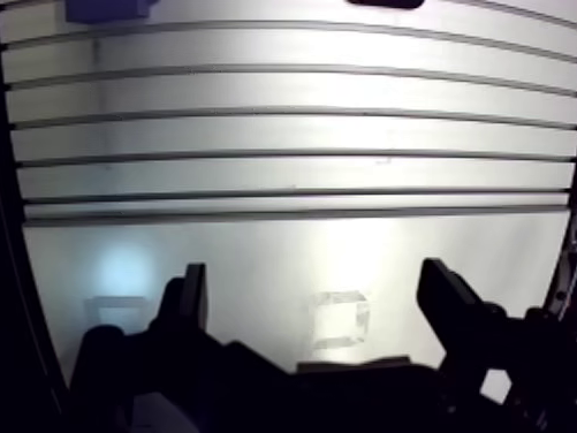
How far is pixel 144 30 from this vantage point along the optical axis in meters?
0.441

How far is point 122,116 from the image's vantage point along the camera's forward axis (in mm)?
476

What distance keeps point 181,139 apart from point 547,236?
55.5cm

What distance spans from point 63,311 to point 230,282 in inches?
9.42

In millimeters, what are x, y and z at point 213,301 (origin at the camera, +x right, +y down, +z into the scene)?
(-98, 112, 572)

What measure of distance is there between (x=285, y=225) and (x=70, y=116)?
0.290 meters

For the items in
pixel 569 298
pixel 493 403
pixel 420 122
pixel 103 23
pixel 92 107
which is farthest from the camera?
pixel 569 298

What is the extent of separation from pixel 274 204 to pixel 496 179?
314mm

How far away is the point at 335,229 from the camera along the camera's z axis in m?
0.556

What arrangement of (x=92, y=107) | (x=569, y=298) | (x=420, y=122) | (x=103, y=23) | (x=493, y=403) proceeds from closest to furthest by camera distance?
(x=493, y=403)
(x=103, y=23)
(x=92, y=107)
(x=420, y=122)
(x=569, y=298)

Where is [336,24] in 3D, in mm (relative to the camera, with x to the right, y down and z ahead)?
(60, -219, 473)

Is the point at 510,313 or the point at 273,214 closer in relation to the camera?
the point at 273,214

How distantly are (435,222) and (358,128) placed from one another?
16.9cm

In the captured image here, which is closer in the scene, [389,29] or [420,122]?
[389,29]

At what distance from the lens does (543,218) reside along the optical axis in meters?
0.592

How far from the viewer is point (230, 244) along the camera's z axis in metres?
0.543

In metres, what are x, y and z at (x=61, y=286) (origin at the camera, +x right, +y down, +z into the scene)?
(-0.300, 0.094, 0.528)

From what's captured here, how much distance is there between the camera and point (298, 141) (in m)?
0.514

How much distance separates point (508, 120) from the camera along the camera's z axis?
0.546m

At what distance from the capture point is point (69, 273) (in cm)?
52.3

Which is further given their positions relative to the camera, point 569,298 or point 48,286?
point 569,298

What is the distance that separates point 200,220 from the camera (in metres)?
0.526

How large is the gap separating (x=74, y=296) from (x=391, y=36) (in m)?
0.522
